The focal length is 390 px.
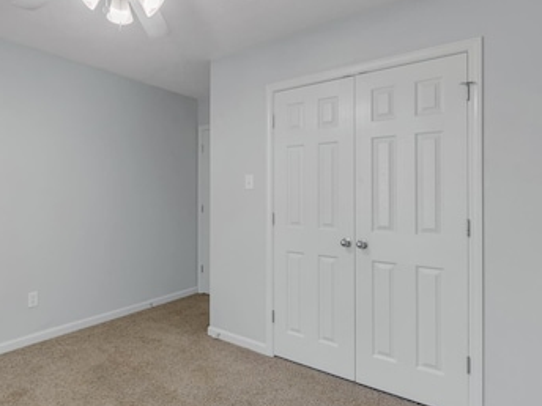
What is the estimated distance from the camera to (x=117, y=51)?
2.94 metres

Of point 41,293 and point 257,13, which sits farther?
point 41,293

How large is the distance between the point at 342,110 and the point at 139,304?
2.71 meters

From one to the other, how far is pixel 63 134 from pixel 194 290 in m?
2.32

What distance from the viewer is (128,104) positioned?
3.66 meters

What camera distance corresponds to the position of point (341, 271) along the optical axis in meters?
2.65

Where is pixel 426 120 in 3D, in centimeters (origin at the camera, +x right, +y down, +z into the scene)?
(84, -47, 233)

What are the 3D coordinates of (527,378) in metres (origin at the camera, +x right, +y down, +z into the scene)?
(1.21, 0.85, 2.11)

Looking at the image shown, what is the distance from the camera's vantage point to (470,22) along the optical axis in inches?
87.0

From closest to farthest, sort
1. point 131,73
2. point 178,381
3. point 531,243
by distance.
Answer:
1. point 531,243
2. point 178,381
3. point 131,73

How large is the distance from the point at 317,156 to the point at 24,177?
7.42 ft

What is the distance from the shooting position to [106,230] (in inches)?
137

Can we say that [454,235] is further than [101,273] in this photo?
No

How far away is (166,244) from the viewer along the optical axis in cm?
415

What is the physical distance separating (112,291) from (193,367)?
1337mm

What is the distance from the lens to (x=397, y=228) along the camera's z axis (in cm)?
244

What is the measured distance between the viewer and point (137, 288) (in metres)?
3.81

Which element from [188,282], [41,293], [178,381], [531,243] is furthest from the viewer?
[188,282]

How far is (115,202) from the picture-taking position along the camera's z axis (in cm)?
357

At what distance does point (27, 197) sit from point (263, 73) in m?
2.10

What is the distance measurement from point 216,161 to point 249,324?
1340 mm

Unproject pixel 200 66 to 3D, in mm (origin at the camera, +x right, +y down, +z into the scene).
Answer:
(-652, -1225, 3402)
